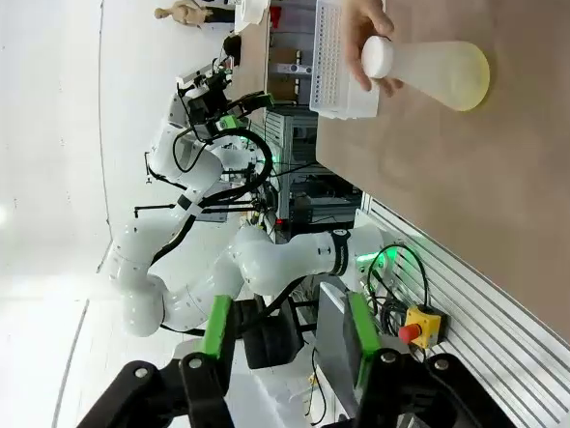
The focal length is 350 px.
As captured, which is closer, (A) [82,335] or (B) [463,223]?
(B) [463,223]

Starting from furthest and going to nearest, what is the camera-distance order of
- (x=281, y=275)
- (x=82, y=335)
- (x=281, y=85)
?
(x=281, y=85), (x=82, y=335), (x=281, y=275)

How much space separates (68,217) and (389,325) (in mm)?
4490

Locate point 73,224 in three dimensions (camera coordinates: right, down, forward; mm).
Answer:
(-2823, 139, 4109)

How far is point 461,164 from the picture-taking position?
47.5 cm

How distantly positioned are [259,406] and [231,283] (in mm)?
1625

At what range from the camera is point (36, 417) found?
179.2 centimetres

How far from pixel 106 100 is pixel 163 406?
464.4cm

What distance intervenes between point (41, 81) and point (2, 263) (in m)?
2.38

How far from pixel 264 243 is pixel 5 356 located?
119.83 inches

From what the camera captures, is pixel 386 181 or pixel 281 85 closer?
pixel 386 181

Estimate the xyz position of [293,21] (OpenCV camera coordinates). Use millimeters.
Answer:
(102, -2186, 3582)

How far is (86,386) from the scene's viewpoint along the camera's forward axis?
2.20 meters

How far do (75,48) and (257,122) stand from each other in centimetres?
335.6

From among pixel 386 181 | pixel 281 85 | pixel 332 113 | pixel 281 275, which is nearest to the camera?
pixel 386 181

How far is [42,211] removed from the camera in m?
3.87

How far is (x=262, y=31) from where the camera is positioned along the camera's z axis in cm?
162.7

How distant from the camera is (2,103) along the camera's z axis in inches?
129.25

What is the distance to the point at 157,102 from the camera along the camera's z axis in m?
4.17

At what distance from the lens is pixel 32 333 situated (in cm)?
255.2

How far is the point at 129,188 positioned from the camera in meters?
4.32

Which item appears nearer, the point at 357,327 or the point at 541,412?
the point at 357,327

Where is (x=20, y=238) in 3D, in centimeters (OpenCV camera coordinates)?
(-359.5, 32.4, 381.2)
